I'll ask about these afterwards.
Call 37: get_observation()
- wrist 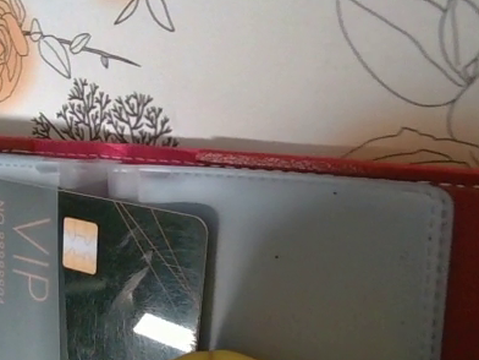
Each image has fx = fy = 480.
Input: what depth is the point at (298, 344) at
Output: It's about 8.8 cm away.
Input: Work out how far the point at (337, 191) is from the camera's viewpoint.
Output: Around 8.2 cm.
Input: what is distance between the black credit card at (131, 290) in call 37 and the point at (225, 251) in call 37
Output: It comes to 2.3 cm.
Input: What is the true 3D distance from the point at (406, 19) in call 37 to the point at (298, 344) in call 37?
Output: 5.9 cm or so.
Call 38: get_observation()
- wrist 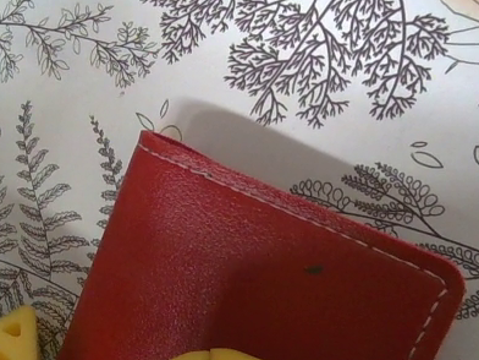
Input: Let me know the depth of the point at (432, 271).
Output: The depth is 8.4 cm.
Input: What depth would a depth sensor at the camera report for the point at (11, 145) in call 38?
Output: About 15.0 cm.
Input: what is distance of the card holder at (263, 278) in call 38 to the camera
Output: 9.2 cm from the camera.
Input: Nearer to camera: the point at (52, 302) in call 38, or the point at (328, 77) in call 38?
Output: The point at (328, 77) in call 38 is closest.
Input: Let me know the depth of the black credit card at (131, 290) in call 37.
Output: It's 9.7 cm away.
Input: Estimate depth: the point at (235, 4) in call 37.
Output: Close to 8.8 cm.
